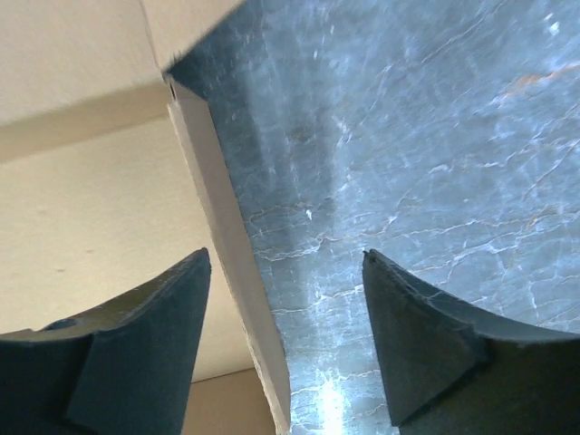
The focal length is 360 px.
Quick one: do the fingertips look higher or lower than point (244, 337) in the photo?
higher
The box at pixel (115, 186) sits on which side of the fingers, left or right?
left
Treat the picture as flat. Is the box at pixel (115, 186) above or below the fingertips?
above
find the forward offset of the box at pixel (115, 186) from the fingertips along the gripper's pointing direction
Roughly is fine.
7 centimeters
